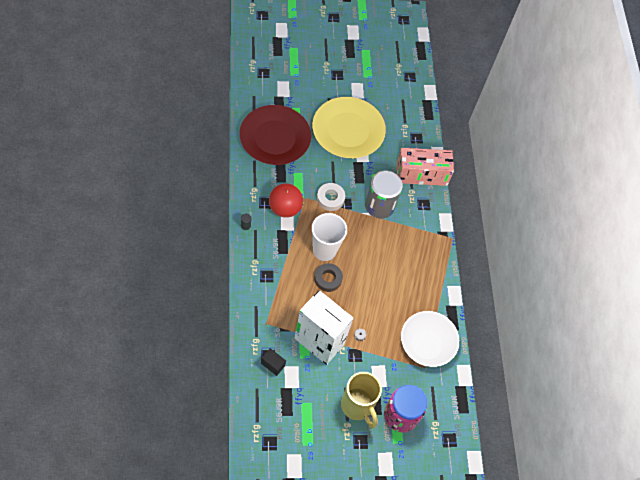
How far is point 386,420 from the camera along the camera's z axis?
190.2 centimetres

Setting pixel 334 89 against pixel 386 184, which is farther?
pixel 334 89

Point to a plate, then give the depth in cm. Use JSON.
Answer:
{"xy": [275, 134], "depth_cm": 221.9}

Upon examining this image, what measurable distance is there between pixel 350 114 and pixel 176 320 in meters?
0.825

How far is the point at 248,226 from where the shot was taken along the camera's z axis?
2.079m

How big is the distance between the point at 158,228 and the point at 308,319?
1.041 metres

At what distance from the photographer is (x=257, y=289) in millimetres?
2028

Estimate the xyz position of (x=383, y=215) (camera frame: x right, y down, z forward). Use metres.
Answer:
(0.152, -0.059, 2.124)

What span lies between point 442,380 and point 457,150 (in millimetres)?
1199

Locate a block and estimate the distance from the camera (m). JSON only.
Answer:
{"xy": [273, 361], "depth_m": 1.914}

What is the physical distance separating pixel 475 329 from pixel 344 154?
80.3 centimetres

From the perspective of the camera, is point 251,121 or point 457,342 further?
point 251,121

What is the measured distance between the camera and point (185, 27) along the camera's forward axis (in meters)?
3.109

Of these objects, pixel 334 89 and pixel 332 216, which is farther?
pixel 334 89

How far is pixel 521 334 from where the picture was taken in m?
2.482

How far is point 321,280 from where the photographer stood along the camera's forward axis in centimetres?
203.2

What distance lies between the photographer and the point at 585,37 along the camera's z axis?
2.050 meters

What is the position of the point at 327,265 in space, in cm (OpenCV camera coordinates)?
(1.7, 5.9, 205.1)

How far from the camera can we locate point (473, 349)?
104.75 inches
